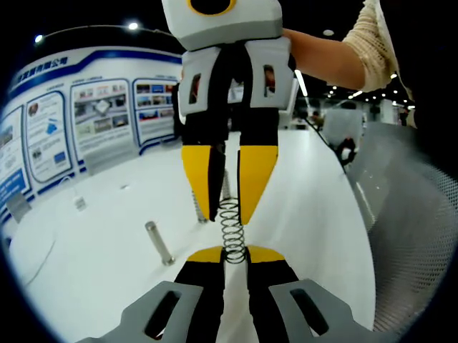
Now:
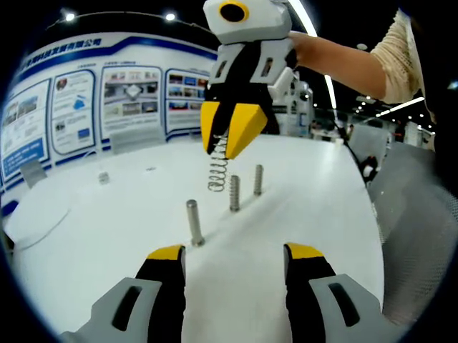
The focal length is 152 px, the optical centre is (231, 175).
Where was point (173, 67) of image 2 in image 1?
[139, 77]
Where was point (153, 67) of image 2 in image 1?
[120, 79]
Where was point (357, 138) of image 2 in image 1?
[332, 122]
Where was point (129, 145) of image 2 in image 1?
[104, 163]
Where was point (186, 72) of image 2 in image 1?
[152, 80]
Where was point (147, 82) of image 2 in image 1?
[115, 95]
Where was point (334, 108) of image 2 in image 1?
[305, 95]
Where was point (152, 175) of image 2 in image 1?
[126, 193]
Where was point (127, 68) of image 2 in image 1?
[94, 84]
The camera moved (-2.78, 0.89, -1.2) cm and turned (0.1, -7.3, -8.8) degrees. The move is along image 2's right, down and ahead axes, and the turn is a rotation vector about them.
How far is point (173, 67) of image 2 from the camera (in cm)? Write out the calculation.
In image 1: (139, 77)
Lens distortion: too large to triangulate
Depth by eye ≈ 182.5 cm
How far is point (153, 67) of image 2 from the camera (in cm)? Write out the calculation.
In image 1: (120, 79)
Lens distortion: too large to triangulate
Depth by eye ≈ 159.1 cm
